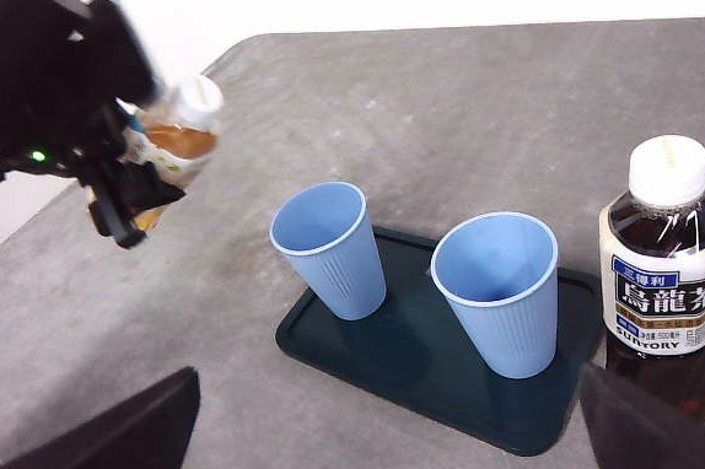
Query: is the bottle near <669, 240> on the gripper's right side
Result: Yes.
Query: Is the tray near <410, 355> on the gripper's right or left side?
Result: right
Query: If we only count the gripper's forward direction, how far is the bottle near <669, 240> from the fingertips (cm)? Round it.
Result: 13
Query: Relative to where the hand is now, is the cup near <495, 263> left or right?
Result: right
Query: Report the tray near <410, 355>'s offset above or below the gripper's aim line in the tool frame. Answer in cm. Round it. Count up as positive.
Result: -17
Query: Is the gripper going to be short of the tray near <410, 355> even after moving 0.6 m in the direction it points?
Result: No.
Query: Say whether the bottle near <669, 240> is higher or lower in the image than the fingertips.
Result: Higher.
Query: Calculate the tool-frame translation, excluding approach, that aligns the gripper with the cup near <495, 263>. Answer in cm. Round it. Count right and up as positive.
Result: (8, -9)
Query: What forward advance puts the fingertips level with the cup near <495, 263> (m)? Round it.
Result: 0.28
